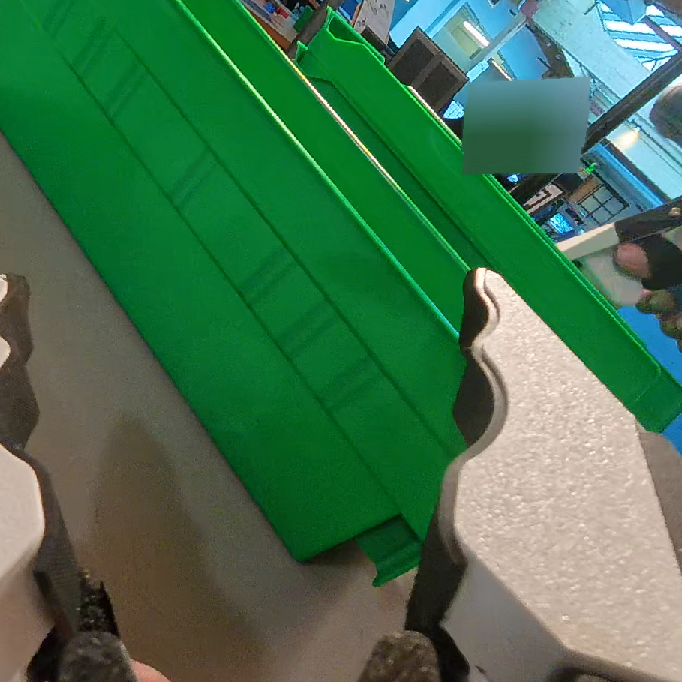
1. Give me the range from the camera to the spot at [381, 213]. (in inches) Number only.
11.2
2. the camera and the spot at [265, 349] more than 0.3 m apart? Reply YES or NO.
NO
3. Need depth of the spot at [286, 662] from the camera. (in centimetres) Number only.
19.3
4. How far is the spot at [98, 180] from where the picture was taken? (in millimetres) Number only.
225
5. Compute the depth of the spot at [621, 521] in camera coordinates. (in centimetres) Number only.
8.0
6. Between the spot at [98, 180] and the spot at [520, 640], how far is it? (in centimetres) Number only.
21.7
